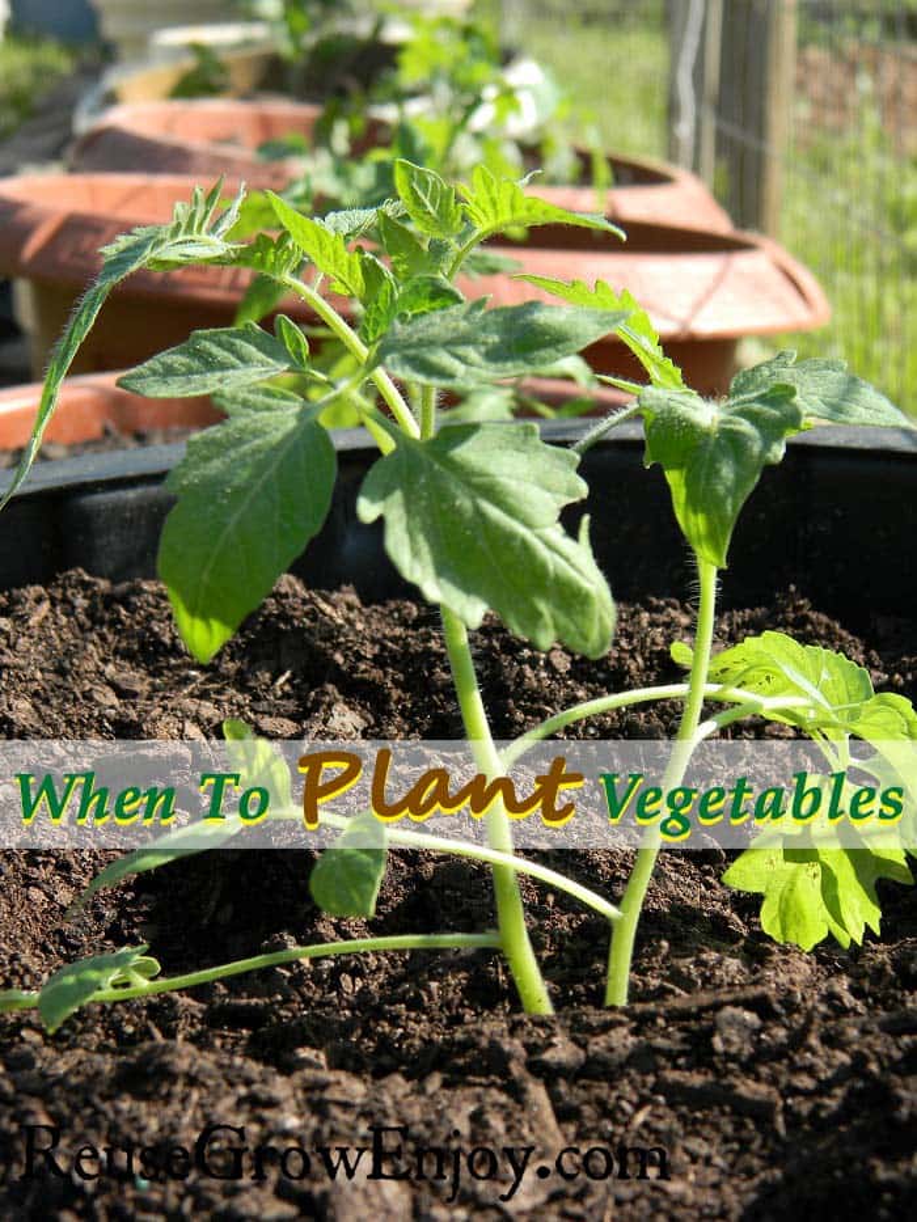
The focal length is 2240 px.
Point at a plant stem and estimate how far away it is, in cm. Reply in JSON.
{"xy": [668, 781], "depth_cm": 50.5}
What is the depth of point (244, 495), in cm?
44.2
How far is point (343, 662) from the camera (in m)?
0.647
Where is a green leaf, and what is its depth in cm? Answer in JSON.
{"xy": [491, 531], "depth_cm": 44.4}
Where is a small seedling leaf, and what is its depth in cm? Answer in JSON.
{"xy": [243, 519], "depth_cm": 44.0}
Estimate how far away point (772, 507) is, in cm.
68.1
